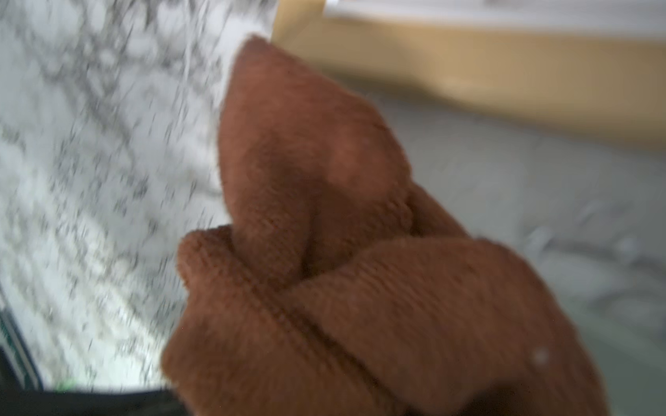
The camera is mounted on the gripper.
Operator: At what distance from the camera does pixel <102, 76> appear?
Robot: 17.5 cm.
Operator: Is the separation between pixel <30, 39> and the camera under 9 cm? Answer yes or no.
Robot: No.
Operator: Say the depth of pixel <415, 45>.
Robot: 7.8 cm.
